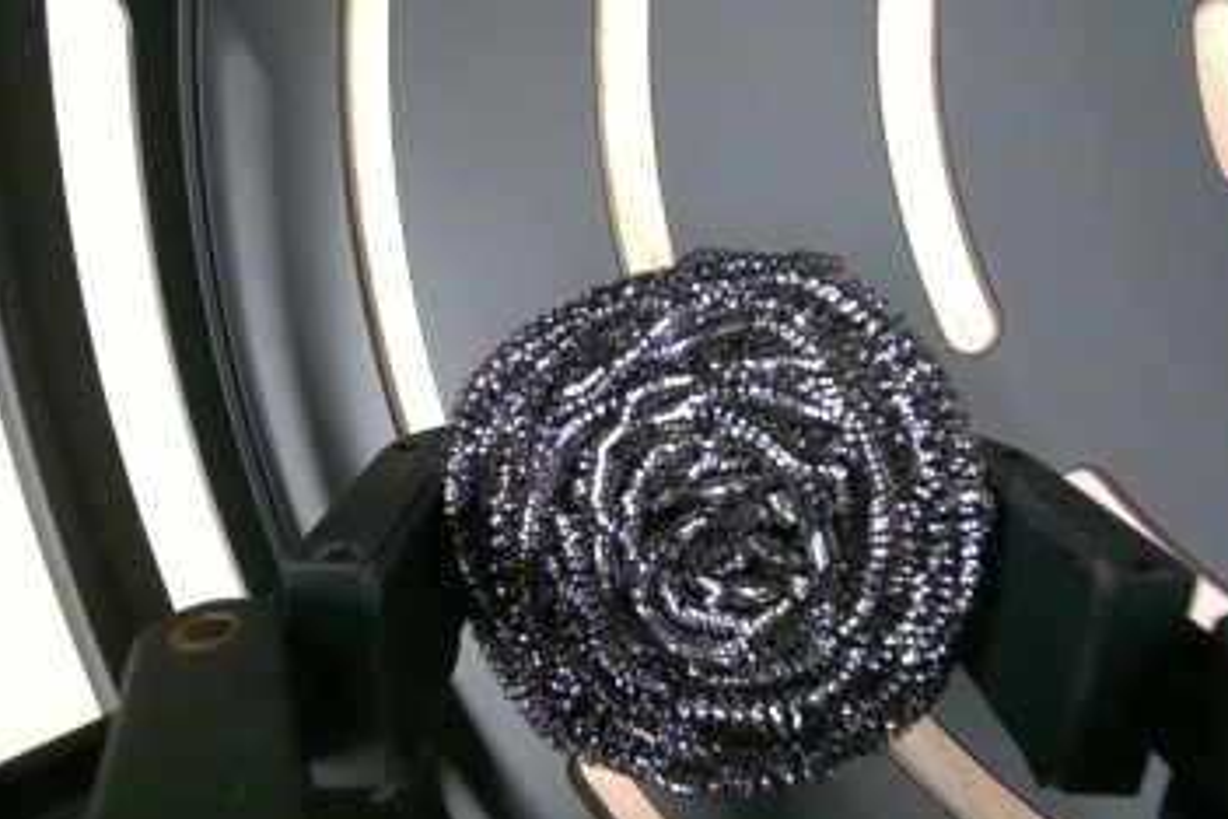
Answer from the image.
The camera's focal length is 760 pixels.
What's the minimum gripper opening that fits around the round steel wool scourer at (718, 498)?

4.7 cm

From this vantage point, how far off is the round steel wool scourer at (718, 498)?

6.2 cm

